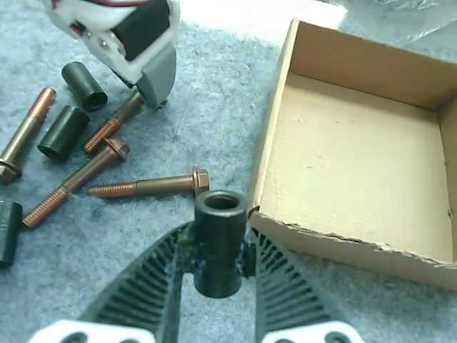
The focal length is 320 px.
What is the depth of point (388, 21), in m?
0.330
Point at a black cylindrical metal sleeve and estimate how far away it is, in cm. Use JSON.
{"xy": [219, 226], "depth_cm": 10.7}
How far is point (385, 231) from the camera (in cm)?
21.9
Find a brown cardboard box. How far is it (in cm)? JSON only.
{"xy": [354, 182], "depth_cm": 23.4}
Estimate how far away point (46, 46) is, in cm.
25.4
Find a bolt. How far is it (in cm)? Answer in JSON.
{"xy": [116, 150], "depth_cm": 20.5}
